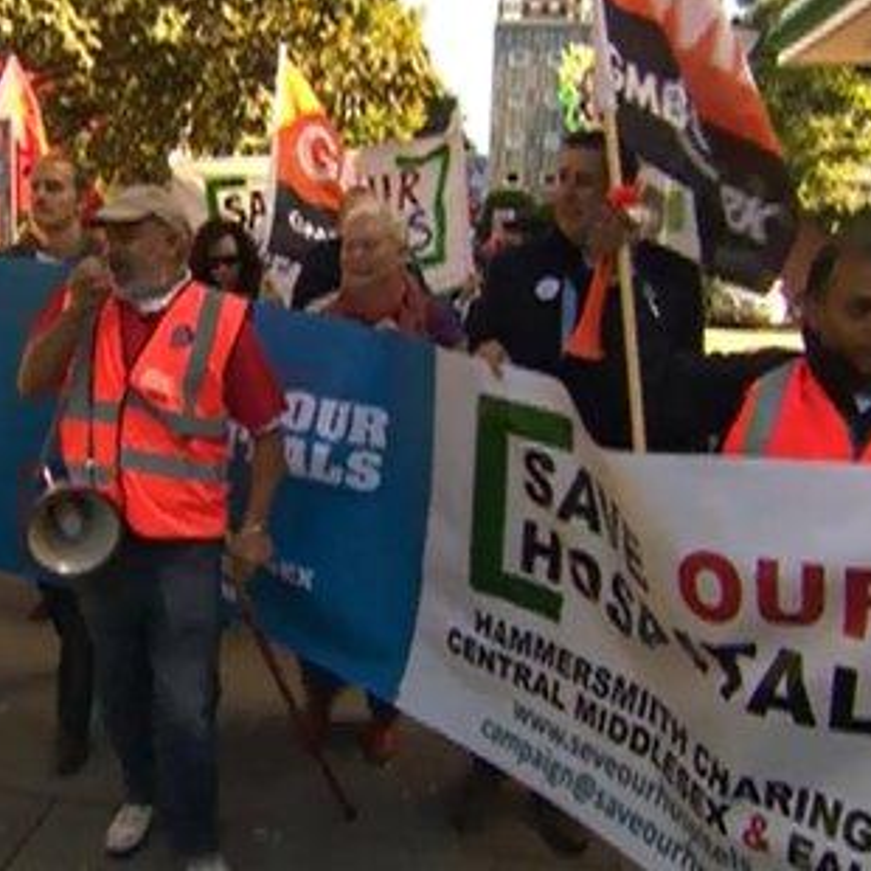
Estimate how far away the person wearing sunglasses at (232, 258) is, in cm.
490.2
